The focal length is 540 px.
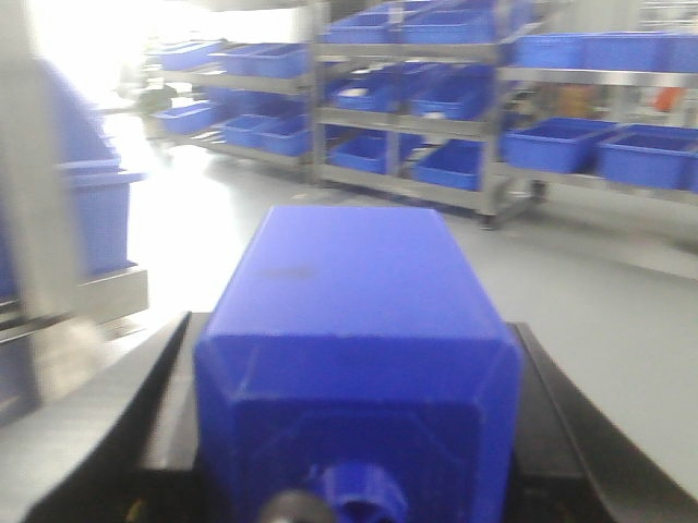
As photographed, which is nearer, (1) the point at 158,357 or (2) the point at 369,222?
(1) the point at 158,357

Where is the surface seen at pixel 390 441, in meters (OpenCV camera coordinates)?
(0.007, 0.028, 0.074)

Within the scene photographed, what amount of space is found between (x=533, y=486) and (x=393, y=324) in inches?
1.14

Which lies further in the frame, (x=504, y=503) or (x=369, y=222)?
(x=369, y=222)

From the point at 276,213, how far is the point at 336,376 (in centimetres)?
6.4

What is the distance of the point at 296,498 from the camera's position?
72 millimetres

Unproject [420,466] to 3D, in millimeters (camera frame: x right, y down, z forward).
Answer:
(11, 32, 75)

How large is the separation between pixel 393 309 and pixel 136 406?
0.139ft

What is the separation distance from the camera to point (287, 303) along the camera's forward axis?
0.281ft

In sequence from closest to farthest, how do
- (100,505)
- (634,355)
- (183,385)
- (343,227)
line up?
(100,505)
(183,385)
(343,227)
(634,355)

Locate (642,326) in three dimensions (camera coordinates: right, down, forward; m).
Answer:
(0.864, 0.250, 1.543)

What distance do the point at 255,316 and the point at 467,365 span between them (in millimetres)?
32

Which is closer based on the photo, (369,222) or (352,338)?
(352,338)

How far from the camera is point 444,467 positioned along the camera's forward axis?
75mm

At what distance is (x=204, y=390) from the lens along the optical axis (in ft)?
0.252

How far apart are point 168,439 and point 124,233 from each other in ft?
3.156

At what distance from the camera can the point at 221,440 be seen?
0.075m

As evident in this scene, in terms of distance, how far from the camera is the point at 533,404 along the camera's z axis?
0.292 ft

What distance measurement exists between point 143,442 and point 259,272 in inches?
1.26

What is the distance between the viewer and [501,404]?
0.074 m

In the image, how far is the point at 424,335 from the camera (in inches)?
3.06

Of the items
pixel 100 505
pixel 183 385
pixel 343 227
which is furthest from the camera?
pixel 343 227

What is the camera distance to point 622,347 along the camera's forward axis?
4.946 ft
